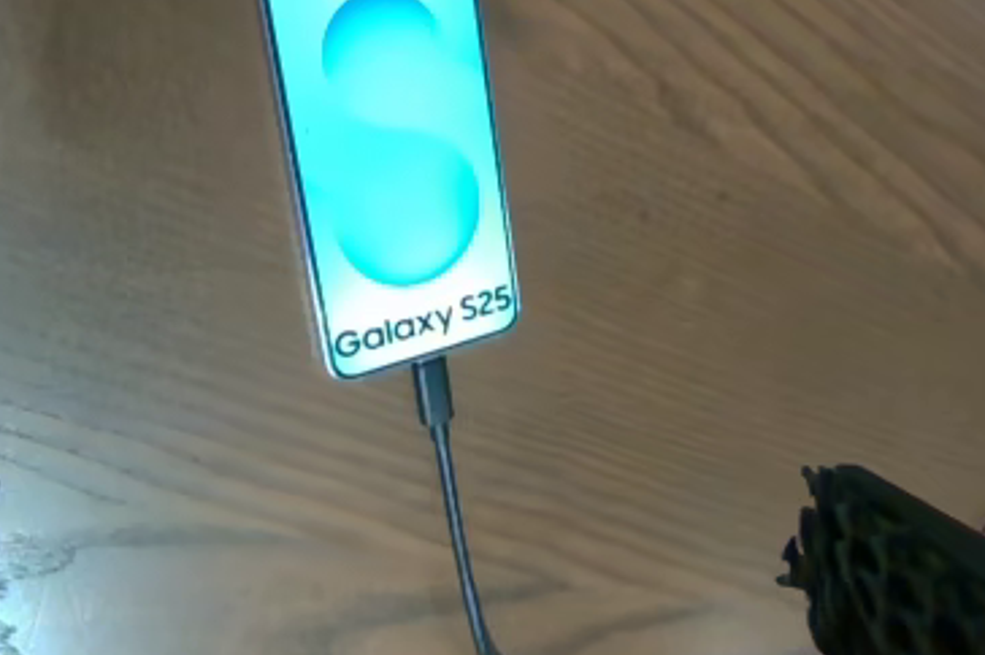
**Give me the side offset to the phone at (372,17), measured from the fingertips. Measure in cm.**
0.6 to the left

**How far must the end effector move forward until its tips are level with the phone at (372,17) (cm)? Digits only.**
19.4

